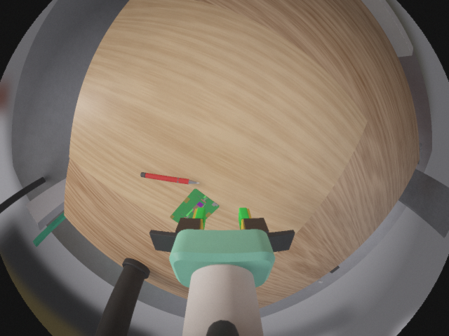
What is the distance between the pen located at <167, 178> and the card located at <193, 203>, measured point to point? Answer in a sentence. The estimated distance from the card located at <193, 203> to the pen located at <167, 178> is 6.3 cm.
Does the gap between the lens and the pen located at <167, 178> exceed 10 cm? Reply YES or NO. YES.
What is the distance between the spot at pixel <233, 77> and the spot at pixel <388, 203>, measured point to point? Answer in a sentence. The spot at pixel <233, 77> and the spot at pixel <388, 203> are 64.1 cm apart.
For this image, is the camera closer to the spot at pixel <212, 97> or not, when compared with the card located at <193, 203>? Reply YES or NO. YES.
Does the camera see the spot at pixel <210, 60> at a greater distance than the spot at pixel <388, 203>? Reply YES or NO. NO.
Find the depth of the spot at pixel <233, 77>. Answer in a sentence. Looking through the camera, the spot at pixel <233, 77> is about 18.6 cm away.
If you measured straight from the spot at pixel <145, 163> to the spot at pixel <210, 60> with a ruler, what would you get? Answer in a sentence. From the spot at pixel <145, 163> to the spot at pixel <210, 60> it is 19.2 cm.
